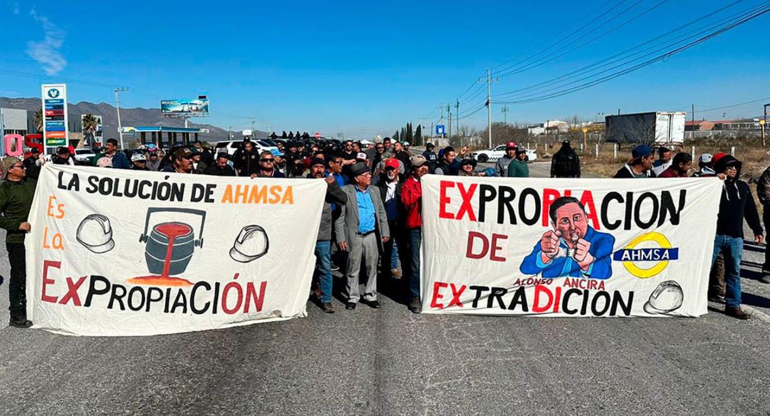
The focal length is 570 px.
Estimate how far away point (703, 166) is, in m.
7.09
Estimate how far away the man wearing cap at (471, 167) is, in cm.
750.0
